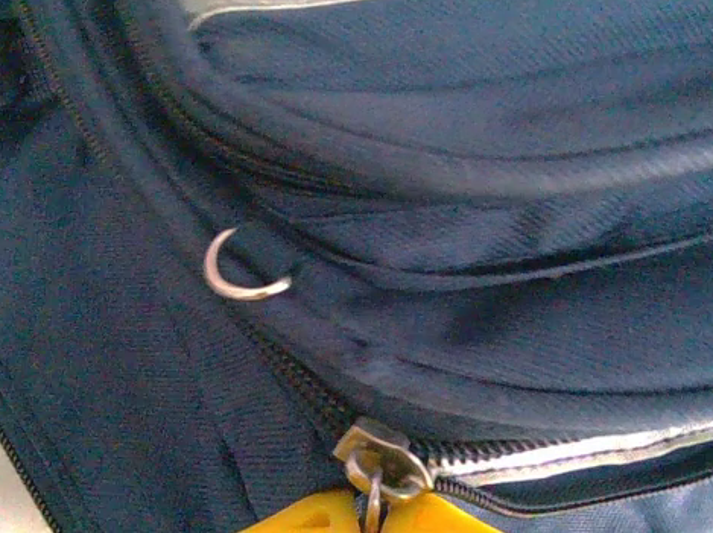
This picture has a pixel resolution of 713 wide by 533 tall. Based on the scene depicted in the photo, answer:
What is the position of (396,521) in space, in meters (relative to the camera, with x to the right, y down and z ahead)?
(0.005, 0.034, 0.078)

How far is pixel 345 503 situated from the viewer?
0.08 m

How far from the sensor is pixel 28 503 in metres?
0.19

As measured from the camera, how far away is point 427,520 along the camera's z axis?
0.08m

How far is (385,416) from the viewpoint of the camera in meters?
0.09

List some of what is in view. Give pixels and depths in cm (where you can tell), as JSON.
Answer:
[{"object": "loose metal D-ring", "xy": [247, 271]}, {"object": "zip slider", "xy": [383, 462], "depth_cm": 8.5}]

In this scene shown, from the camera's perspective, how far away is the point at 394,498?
82 mm

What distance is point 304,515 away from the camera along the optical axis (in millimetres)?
80

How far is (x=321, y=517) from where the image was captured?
7.9 cm

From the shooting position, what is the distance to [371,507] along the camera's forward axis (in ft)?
0.26
